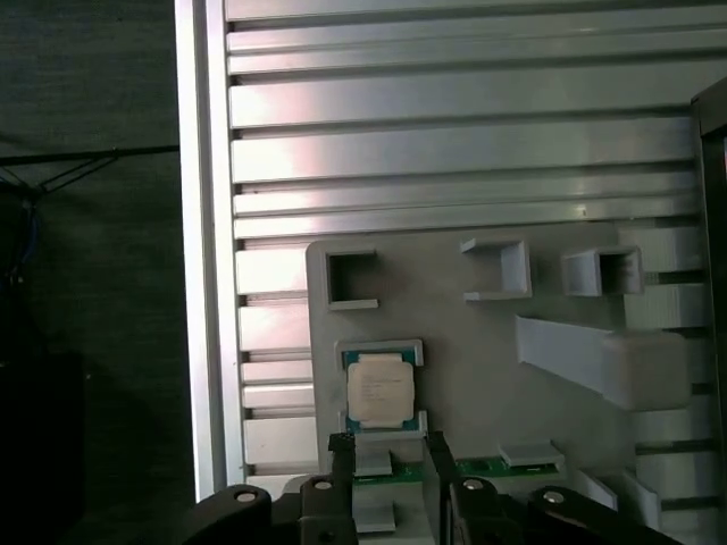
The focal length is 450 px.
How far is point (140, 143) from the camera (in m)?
1.191
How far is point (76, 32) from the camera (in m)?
1.198
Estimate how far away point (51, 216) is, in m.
1.180
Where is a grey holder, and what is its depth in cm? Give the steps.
Position in the image: (596, 271)
Edges: (564, 273), (642, 269)
Apparent size = √((642 − 564)² + (273 − 269)²) = 78 px
Real size ≈ 4.7 cm
Distance from the camera = focal length × real size ÷ apparent size = 450 × 4.7 ÷ 78 = 27.1 cm
